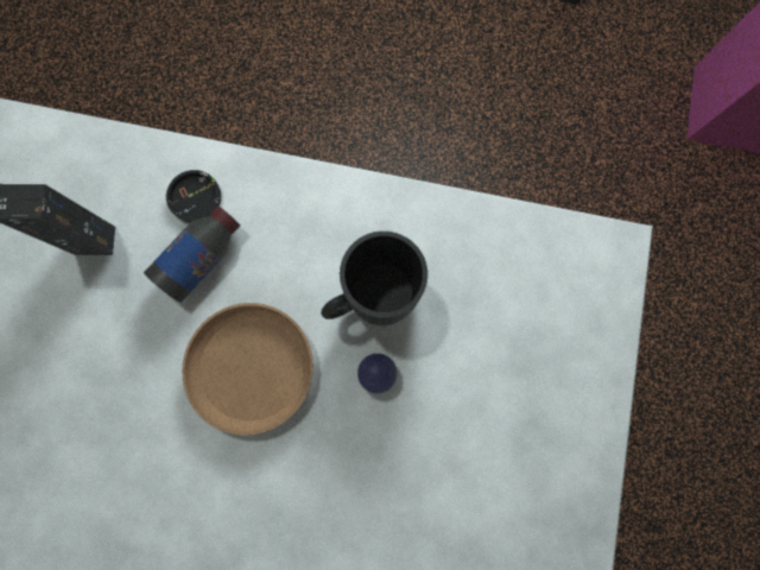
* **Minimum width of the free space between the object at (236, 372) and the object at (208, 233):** 3 cm
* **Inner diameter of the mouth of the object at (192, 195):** 5 cm
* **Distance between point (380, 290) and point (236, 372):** 17 cm
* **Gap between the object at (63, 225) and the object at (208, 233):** 5 cm
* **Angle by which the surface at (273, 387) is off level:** 0°
